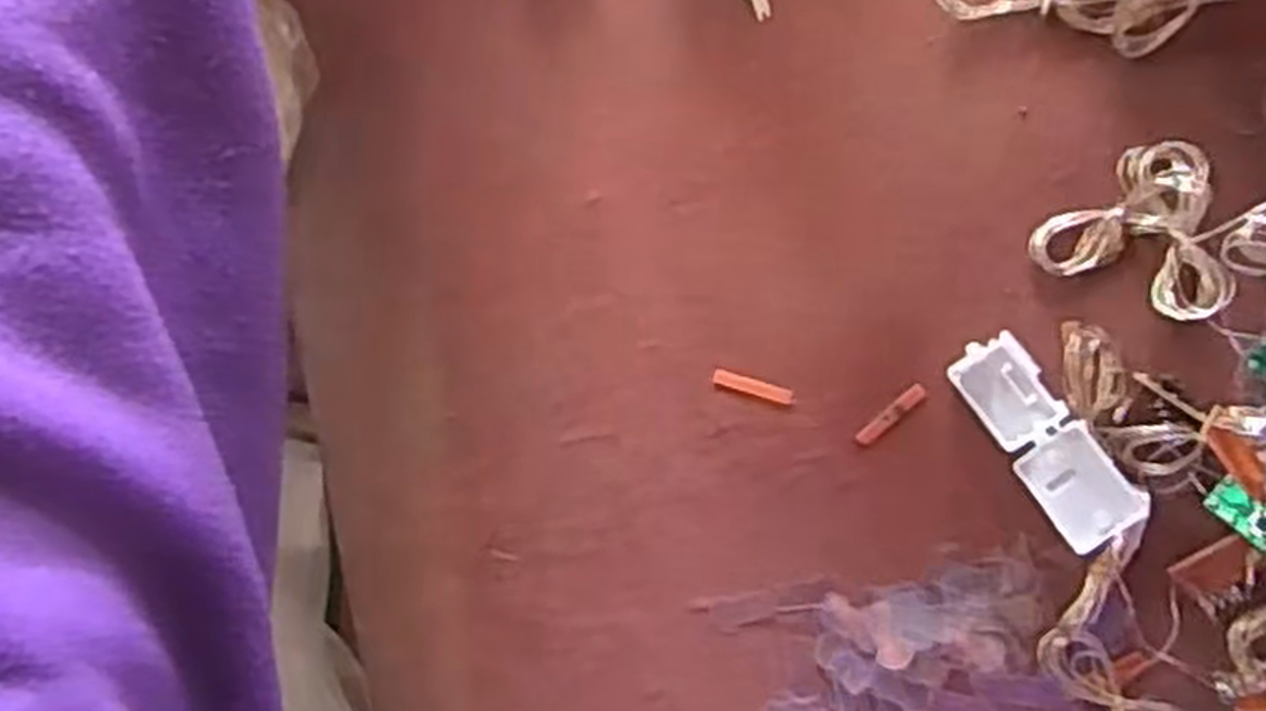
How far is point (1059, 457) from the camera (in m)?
0.279
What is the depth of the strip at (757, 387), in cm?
30.8
